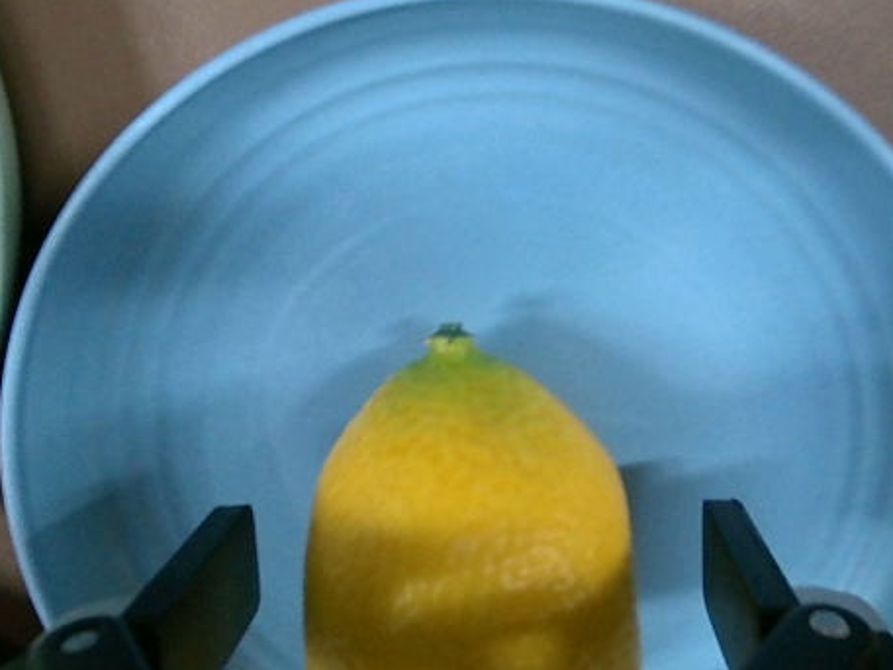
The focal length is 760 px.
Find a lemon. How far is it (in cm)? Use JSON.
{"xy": [469, 557], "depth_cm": 11.6}
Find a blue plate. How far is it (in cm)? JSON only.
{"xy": [576, 173], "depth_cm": 15.0}
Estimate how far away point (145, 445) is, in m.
0.160
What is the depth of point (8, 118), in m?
0.147
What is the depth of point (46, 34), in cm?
15.9
